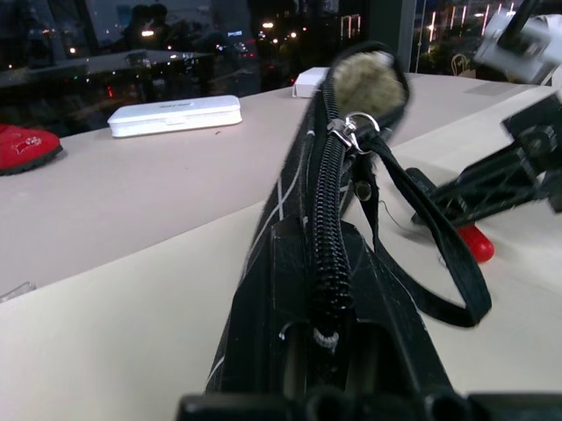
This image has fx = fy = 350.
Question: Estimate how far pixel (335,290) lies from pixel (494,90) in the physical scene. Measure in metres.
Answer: 0.722 m

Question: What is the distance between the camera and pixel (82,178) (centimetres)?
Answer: Close to 40.8 cm.

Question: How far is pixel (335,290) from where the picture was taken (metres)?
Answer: That's 0.062 m.

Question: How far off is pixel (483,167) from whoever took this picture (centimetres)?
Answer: It's 20.4 cm away.

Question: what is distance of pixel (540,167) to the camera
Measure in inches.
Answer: The camera is 7.2 in from pixel (540,167).

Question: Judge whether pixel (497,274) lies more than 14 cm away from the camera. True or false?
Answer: true

